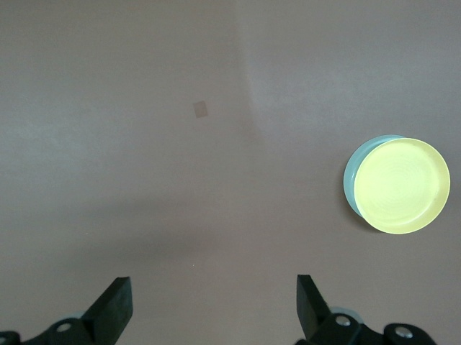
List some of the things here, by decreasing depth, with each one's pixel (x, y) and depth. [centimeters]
1. blue bowl: [357, 157], 54.3 cm
2. yellow plate: [402, 185], 53.6 cm

